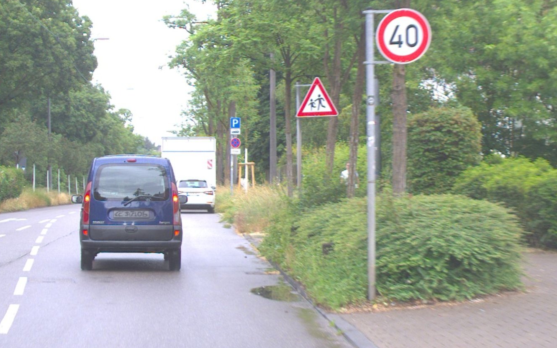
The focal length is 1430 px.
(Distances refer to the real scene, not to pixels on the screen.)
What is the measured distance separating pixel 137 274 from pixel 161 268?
1380 mm

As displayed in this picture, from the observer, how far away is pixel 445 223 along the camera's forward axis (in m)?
16.1

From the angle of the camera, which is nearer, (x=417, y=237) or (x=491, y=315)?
(x=491, y=315)

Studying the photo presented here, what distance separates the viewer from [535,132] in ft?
131

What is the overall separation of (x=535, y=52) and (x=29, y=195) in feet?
122

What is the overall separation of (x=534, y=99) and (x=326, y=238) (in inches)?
724

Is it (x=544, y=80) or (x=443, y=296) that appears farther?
(x=544, y=80)

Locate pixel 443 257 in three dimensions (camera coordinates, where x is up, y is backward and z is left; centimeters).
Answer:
(-90, -1569, -180)

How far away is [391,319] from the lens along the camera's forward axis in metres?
14.5

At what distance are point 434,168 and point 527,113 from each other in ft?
16.0

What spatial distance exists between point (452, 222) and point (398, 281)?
88 cm

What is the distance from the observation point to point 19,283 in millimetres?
19515

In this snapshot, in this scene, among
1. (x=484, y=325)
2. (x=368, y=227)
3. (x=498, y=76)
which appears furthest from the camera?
(x=498, y=76)

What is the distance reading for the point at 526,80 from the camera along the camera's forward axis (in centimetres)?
3878

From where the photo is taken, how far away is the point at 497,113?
39.7 m

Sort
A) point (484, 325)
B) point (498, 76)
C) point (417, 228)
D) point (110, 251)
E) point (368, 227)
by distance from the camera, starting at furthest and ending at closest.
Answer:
point (498, 76) > point (110, 251) > point (368, 227) > point (417, 228) > point (484, 325)

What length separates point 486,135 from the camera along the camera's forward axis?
3443cm

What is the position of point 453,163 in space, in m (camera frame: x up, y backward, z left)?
(0.24, -34.47, -4.17)

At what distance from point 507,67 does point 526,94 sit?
144cm

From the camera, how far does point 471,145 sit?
34418mm

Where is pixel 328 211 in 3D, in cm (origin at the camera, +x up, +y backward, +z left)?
(-60, -2366, -83)

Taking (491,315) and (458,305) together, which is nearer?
(491,315)

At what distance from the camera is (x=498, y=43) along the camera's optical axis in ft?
127
